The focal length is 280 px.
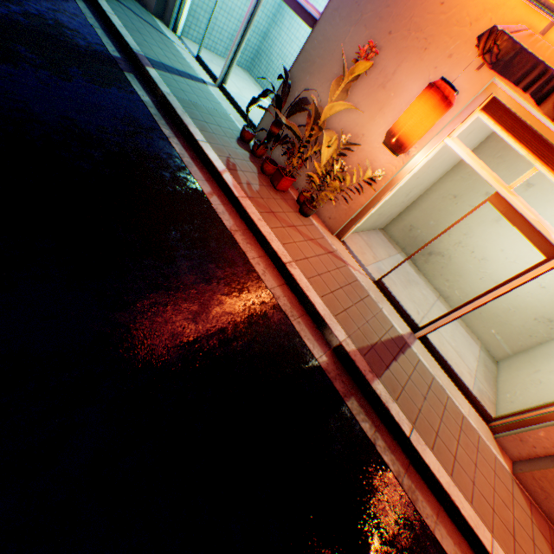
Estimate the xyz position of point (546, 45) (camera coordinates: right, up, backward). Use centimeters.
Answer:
(328, 281, -337)

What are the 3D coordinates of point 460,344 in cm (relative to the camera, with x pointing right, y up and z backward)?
(416, -152, -626)

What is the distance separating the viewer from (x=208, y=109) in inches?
234

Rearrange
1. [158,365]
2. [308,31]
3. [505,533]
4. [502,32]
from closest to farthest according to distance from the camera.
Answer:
[158,365] → [502,32] → [505,533] → [308,31]

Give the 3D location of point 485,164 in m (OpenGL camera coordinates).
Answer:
(4.80, 2.60, -6.39)

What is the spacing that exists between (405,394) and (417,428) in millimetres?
433

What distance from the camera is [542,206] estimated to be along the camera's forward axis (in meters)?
5.93

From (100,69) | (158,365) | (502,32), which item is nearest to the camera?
(158,365)

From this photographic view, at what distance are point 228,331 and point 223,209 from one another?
218cm

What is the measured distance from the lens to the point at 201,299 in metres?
3.14

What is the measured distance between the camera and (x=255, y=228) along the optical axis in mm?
4367

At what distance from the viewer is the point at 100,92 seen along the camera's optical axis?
443 centimetres

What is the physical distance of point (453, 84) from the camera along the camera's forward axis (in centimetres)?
408

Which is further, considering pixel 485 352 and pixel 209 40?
pixel 209 40

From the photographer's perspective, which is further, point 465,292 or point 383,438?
point 465,292

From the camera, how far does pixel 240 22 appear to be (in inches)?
337

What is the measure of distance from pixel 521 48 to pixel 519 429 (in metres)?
5.24

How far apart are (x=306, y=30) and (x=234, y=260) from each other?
868cm

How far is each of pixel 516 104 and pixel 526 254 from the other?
3.87 metres

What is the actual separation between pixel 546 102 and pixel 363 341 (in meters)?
3.45

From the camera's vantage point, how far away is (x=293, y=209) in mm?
5422

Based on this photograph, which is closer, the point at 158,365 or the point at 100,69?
the point at 158,365

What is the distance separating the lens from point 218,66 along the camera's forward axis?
8352mm
